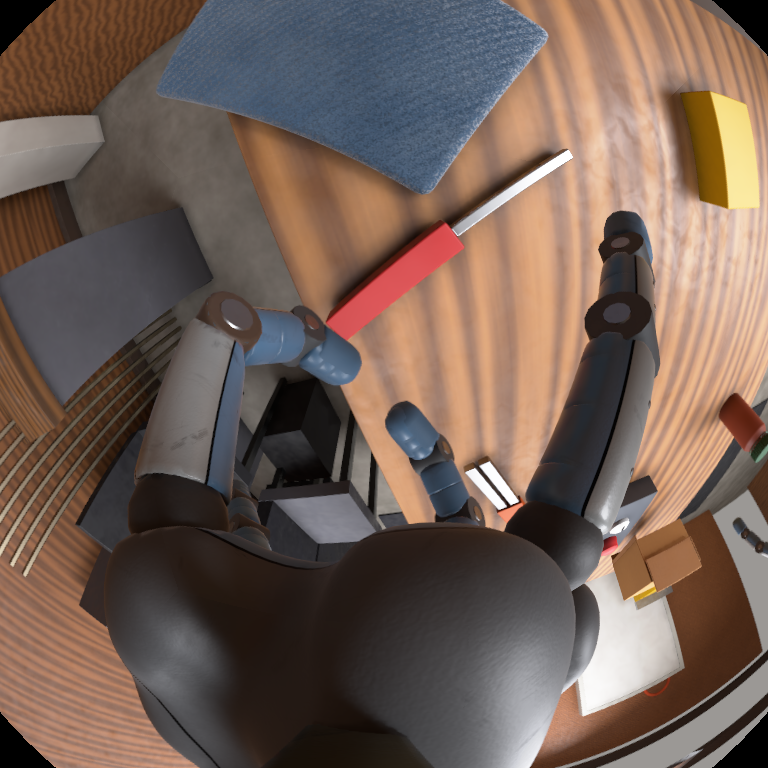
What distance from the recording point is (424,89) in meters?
0.155

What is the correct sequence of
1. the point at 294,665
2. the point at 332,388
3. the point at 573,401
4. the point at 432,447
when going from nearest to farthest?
the point at 294,665 < the point at 573,401 < the point at 432,447 < the point at 332,388

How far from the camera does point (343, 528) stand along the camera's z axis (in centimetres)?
118.3

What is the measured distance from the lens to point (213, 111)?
2.222 ft

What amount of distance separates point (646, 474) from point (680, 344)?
1.161 ft

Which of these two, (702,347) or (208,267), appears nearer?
(702,347)

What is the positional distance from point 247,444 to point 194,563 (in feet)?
5.634

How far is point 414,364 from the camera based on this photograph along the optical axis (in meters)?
0.332

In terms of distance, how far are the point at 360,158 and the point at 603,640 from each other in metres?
5.290

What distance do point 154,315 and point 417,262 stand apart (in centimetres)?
92.5

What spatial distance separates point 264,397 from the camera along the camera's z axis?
1467 mm

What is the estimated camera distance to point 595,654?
2228 millimetres

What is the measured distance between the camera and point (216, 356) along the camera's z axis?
7.0cm

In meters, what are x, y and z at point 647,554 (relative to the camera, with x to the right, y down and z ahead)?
(0.715, 0.463, 0.511)

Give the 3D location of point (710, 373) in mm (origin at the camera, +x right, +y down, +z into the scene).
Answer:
(587, -19, 320)

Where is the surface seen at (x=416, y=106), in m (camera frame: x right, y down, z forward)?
(0.025, -0.214, 0.165)

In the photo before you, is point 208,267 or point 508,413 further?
point 208,267

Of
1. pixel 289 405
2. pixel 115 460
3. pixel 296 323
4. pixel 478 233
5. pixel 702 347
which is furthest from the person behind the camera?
pixel 289 405

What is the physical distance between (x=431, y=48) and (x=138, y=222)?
3.452 ft

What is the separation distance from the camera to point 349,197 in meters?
0.230

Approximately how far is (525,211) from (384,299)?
159 millimetres

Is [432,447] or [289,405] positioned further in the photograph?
[289,405]

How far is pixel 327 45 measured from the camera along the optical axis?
128 millimetres
